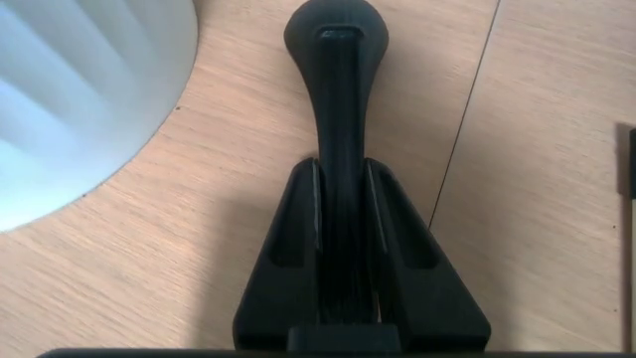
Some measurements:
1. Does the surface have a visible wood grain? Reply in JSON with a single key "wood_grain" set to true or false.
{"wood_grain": true}
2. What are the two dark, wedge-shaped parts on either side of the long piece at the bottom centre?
the gripper's fingers
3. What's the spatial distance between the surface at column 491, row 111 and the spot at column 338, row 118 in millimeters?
72mm.
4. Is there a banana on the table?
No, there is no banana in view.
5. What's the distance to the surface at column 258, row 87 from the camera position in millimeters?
156mm.
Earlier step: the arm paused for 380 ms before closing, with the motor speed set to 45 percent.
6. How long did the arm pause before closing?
380 ms
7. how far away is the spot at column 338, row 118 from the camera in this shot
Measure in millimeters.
124mm.
